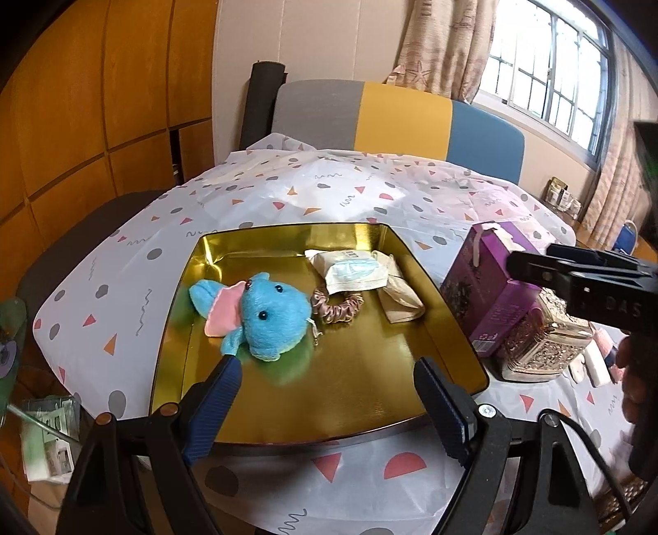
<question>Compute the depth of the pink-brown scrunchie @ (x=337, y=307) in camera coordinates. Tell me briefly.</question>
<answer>26.6 cm, roughly.</answer>
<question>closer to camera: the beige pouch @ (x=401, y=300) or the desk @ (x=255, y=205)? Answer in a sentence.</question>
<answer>The beige pouch is closer to the camera.</answer>
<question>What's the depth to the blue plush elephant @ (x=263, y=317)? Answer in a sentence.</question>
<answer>The depth is 21.9 cm.</answer>
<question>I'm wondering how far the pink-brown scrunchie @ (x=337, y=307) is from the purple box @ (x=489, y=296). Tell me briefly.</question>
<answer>Estimated: 15.7 cm.</answer>
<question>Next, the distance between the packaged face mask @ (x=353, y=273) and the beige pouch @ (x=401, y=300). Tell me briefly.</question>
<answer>About 6.2 cm, straight-line.</answer>
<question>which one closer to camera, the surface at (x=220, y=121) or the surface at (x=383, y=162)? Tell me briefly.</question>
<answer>Going with the surface at (x=383, y=162).</answer>
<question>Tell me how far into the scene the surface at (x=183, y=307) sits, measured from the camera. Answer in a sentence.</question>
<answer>The camera is 24.0 cm from the surface at (x=183, y=307).</answer>
